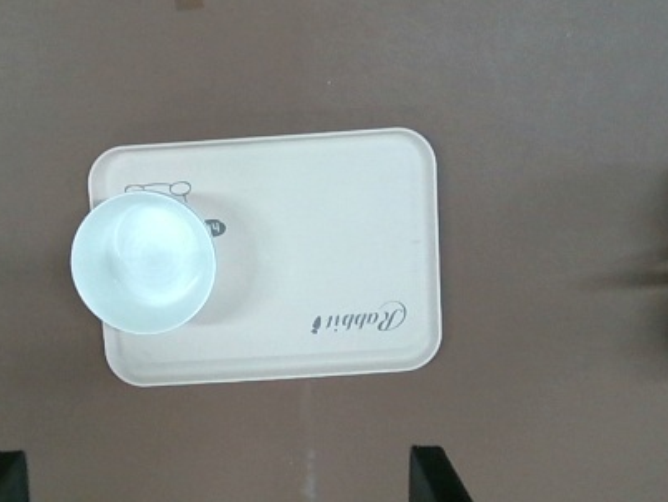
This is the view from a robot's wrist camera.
Q1. Depth to the surface at (618, 152), please.
A: 15 in
B: 23 in
A1. B

Q2. what's the real distance the surface at (618, 152) to the surface at (82, 426)
A: 22 in
B: 10 in
C: 6 in
D: 14 in
A2. A

Q3. 10 in: is the surface at (316, 393) farther than that from the camera?
A: No
B: Yes
A3. B

Q4. Depth reading at the surface at (472, 143)?
A: 23 in
B: 45 in
A4. A

